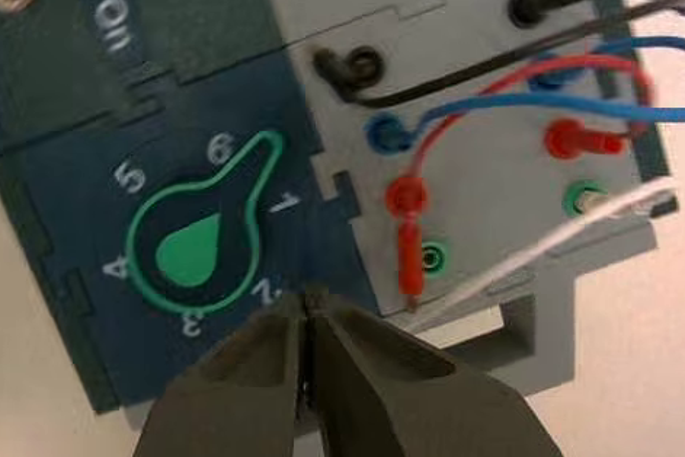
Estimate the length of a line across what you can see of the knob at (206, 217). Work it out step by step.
Physical size ≈ 3.7 cm
Edges: (141, 205), (259, 228)
Size in the image = √((259 − 141)² + (228 − 205)²) = 120 px
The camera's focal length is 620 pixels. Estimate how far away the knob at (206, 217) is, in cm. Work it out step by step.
Depth = focal length × physical size ÷ size in the image = 620 × 3.7 ÷ 120 = 19.1 cm
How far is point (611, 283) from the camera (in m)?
0.306
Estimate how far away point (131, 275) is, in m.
0.214
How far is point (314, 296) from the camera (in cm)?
13.0
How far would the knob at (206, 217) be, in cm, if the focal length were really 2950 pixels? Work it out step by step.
Depth = focal length × physical size ÷ size in the image = 2950 × 3.7 ÷ 120 = 91.0 cm
